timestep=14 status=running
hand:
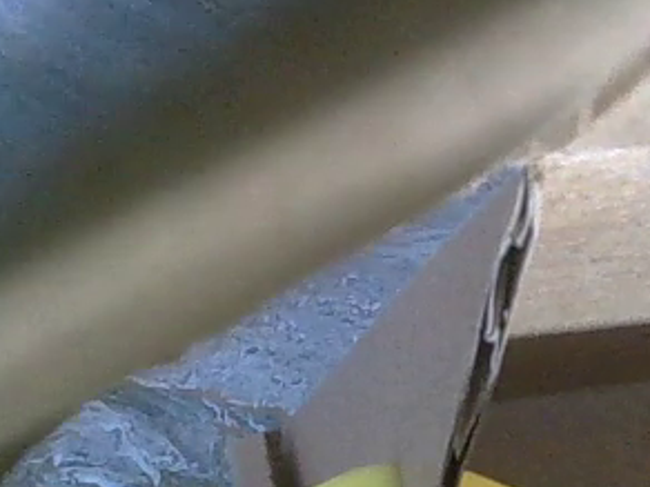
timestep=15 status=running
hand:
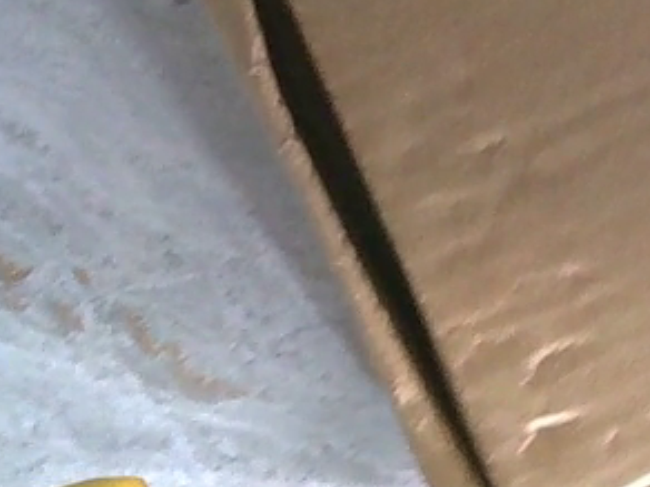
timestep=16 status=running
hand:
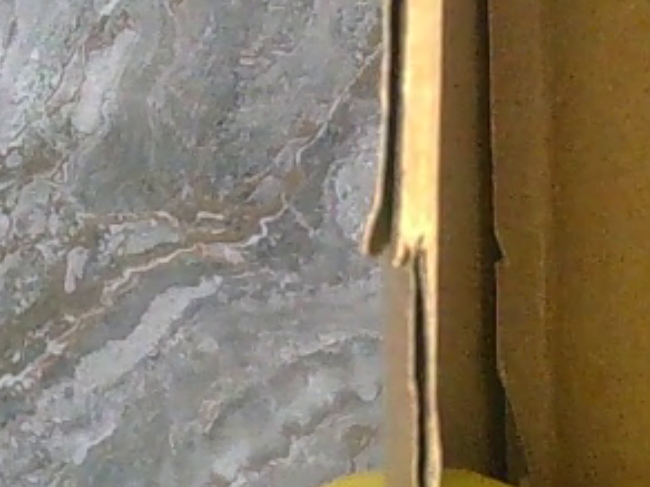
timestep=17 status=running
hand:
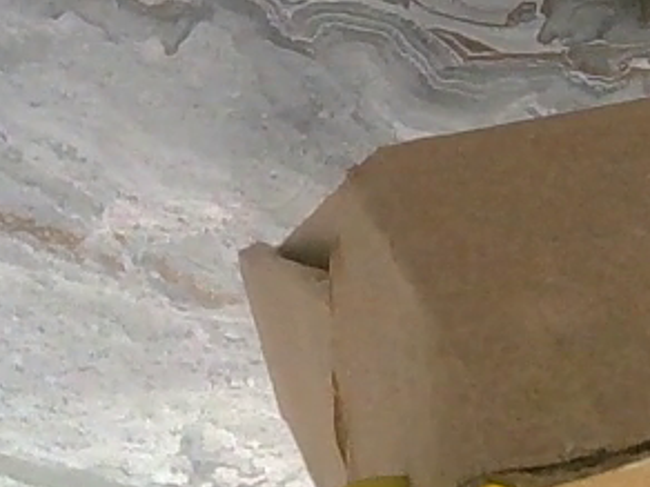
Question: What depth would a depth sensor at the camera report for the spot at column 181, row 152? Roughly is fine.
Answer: about 264 mm

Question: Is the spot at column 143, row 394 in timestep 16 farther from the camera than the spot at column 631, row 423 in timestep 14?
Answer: yes

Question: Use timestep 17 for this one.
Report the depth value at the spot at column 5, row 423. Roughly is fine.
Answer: about 309 mm

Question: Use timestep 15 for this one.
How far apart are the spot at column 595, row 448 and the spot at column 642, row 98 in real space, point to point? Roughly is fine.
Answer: about 63 mm

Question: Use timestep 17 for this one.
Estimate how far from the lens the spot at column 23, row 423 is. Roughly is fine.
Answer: about 310 mm

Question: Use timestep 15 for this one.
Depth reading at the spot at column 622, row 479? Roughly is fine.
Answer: about 160 mm

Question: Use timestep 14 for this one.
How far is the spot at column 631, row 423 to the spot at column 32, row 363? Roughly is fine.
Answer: about 162 mm

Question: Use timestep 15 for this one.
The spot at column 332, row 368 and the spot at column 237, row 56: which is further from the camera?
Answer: the spot at column 332, row 368

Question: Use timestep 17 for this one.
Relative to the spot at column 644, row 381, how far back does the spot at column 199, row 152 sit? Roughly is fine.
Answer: about 188 mm

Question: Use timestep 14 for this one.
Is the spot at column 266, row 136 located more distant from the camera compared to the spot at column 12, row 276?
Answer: yes

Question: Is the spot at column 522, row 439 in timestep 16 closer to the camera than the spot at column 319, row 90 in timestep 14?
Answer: yes

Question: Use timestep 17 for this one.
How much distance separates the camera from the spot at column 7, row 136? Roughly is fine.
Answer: about 254 mm

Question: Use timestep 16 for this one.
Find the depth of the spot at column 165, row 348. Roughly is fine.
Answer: about 287 mm

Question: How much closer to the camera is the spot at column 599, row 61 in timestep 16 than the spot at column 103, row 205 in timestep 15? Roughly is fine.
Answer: 114 mm

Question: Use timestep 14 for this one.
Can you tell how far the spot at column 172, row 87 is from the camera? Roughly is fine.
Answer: about 303 mm

